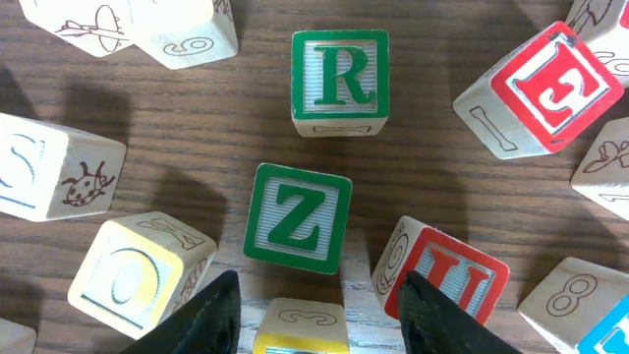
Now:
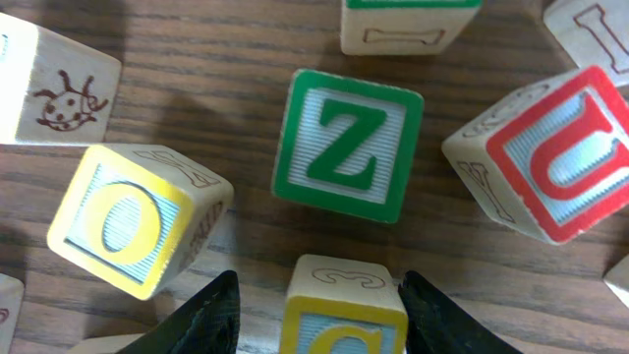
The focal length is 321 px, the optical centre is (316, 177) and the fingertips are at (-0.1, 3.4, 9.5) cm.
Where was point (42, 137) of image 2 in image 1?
[65, 213]
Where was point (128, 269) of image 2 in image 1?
[131, 318]
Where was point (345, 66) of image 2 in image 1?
[303, 145]
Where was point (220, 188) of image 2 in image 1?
[205, 246]
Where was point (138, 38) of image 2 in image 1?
[139, 126]
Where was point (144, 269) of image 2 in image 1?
[144, 317]
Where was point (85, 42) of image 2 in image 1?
[98, 132]
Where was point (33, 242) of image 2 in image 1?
[47, 295]
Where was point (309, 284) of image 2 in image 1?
[275, 324]
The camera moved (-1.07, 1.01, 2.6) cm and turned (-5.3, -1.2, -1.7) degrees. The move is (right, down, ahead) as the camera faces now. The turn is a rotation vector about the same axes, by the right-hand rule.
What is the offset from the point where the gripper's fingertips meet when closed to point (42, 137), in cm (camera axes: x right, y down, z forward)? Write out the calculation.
Same point in image 1: (65, 213)
Lens distortion: small
Corrected for the turn = (65, 213) rotated by (5.3, 1.2, 1.7) degrees = (76, 176)
Disparity in y = 176 - 137 = 39 px
Pixels from centre = 176 - 177 = -1 px
Depth = (focal length * move down - pixels from centre * move ahead) / disparity = (321 * 1.01 - (-1) * 2.6) / 39 = (324.21 - (-2.6)) / 39 = 326.81 / 39 = 8.4 cm
Right of the camera ≈ -7.3 cm
Down from the camera ≈ -1.1 cm
Offset = (right, down, depth) - fingertips = (-7.3, -1.1, 8.4) - (-0.1, 3.4, 9.5) = (-7.2, -4.5, -1.1) cm
Between the fingers? no
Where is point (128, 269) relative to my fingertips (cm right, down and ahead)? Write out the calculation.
Same point in image 1: (131, 318)
Lens distortion: small
Corrected for the turn = (131, 318) rotated by (5.3, 1.2, 1.7) degrees = (142, 277)
Disparity in x = 142 - 128 = 14 px
Pixels from centre = 142 - 316 = -174 px
Depth = (focal length * move right - pixels from centre * move ahead) / disparity = (321 * (-1.07) - (-174) * 2.6) / 14 = (-343.47 - (-452.4)) / 14 = 108.93 / 14 = 7.8 cm
Right of the camera = (x - centre x) * depth / focal length = (128 - 316) * 7.8 / 321 = -4.6 cm
Down from the camera = (y - centre y) * depth / focal length = (269 - 177) * 7.8 / 321 = 2.2 cm
Offset = (right, down, depth) - fingertips = (-4.6, 2.2, 7.8) - (-0.1, 3.4, 9.5) = (-4.5, -1.2, -1.7) cm
Between the fingers? maybe
